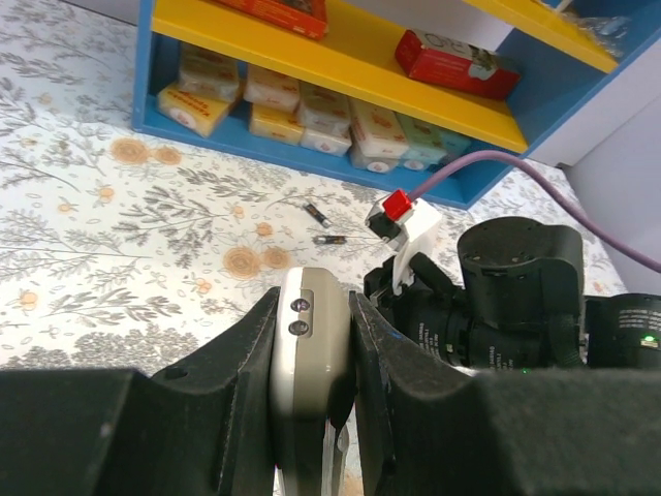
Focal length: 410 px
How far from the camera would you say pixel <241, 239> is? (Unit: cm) Approximately 45.4 cm.
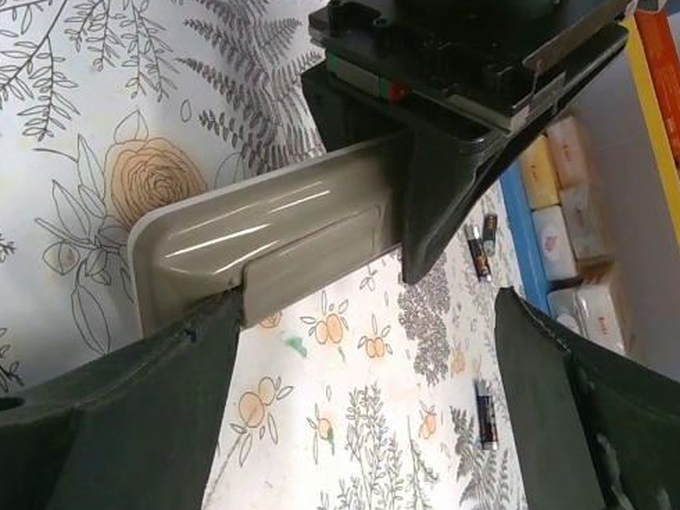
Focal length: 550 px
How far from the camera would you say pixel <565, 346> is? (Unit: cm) Approximately 10.0 cm.
